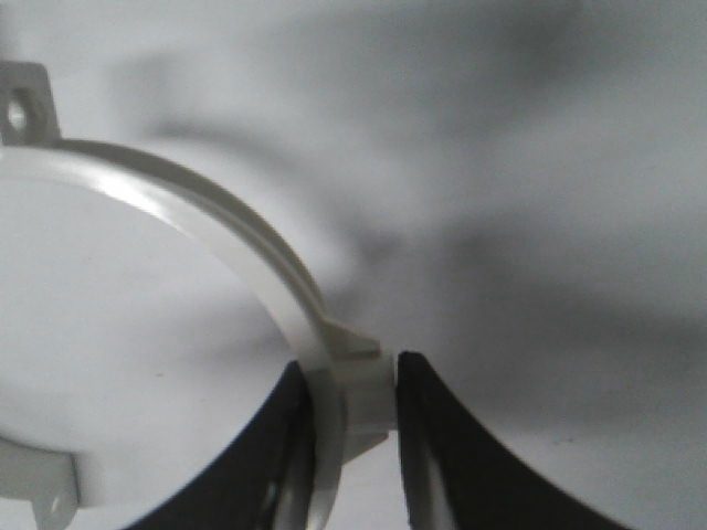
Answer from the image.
front-most of the spot at pixel <482, 39>, the spot at pixel <267, 285>: The spot at pixel <267, 285>
the spot at pixel <158, 404> z-depth: 0.17 metres
true distance the spot at pixel <267, 285> to the spot at pixel <561, 20>: 0.10 metres
